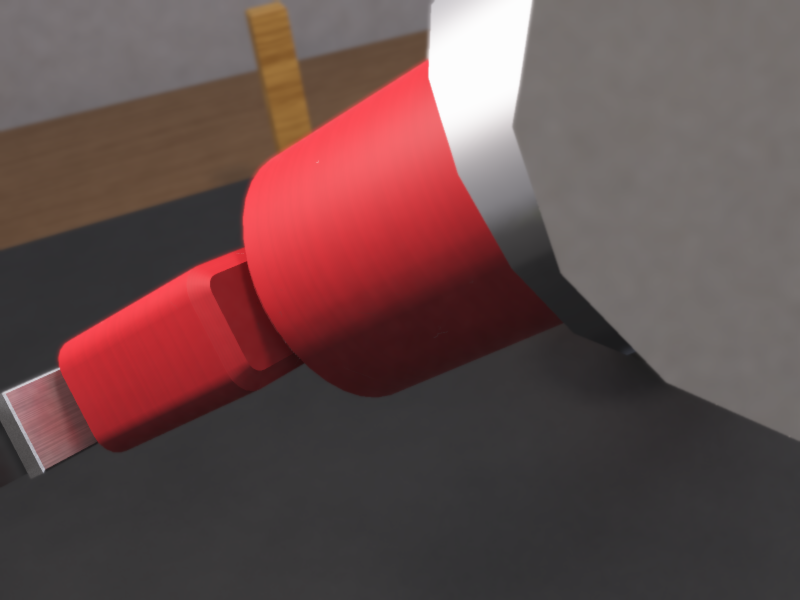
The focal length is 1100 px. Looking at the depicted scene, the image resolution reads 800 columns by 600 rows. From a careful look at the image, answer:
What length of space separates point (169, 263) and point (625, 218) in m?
0.58

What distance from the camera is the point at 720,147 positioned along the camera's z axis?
0.15 meters

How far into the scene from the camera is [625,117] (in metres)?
0.15

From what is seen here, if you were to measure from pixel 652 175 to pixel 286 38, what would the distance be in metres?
1.81

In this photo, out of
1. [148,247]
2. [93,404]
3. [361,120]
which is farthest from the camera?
[148,247]

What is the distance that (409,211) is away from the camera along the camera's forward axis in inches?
8.25

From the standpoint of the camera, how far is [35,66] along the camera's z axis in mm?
2768

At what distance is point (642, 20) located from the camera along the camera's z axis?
142mm

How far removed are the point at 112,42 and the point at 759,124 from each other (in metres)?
2.83

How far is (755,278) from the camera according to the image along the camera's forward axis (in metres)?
0.16

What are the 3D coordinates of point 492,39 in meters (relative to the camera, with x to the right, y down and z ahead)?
(0.016, -0.044, 0.186)

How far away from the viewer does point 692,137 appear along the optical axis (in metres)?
0.15

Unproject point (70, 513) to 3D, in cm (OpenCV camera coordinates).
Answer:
(-15.2, 9.9, 51.0)

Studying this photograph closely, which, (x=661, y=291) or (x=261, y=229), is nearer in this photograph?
(x=661, y=291)

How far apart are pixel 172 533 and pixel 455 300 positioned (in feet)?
1.03

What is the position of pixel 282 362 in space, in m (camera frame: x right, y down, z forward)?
(-0.025, 0.013, 0.237)

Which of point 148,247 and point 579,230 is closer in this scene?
point 579,230

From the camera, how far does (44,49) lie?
275.5cm

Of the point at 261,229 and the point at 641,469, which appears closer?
the point at 261,229

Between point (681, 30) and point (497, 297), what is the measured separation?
0.08 m

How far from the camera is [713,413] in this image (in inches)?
19.80

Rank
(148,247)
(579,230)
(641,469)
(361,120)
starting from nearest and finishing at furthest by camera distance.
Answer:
(579,230) → (361,120) → (641,469) → (148,247)

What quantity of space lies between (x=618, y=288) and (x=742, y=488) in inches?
12.80
